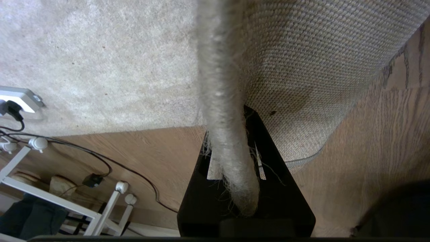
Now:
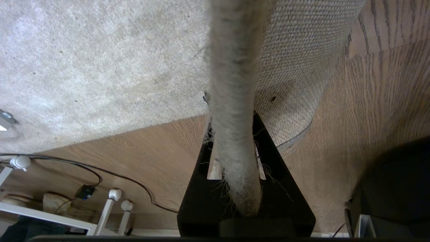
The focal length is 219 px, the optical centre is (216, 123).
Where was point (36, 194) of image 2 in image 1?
[43, 175]
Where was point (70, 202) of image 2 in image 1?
[75, 188]
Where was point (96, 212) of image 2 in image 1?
[98, 201]
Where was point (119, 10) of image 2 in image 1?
[169, 17]
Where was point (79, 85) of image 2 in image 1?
[113, 80]
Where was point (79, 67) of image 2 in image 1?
[117, 63]
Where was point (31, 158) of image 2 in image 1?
[49, 141]
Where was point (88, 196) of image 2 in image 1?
[95, 185]
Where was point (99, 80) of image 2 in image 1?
[134, 78]
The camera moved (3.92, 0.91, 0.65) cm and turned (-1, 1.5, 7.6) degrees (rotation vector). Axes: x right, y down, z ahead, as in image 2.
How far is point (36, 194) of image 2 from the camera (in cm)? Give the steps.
In image 1: (43, 175)
Lens distortion: small
Corrected for the turn = (43, 175) rotated by (1, -1.5, -7.6) degrees = (43, 195)
Disparity in x = 43 - 36 = 7 px, too small to triangulate
Estimated depth ≈ 123.3 cm
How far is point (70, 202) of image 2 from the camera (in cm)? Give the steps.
In image 1: (75, 188)
Lens distortion: small
Corrected for the turn = (75, 188) rotated by (1, -1.5, -7.6) degrees = (77, 204)
Disparity in x = 77 - 70 = 7 px, too small to triangulate
Estimated depth ≈ 123.0 cm
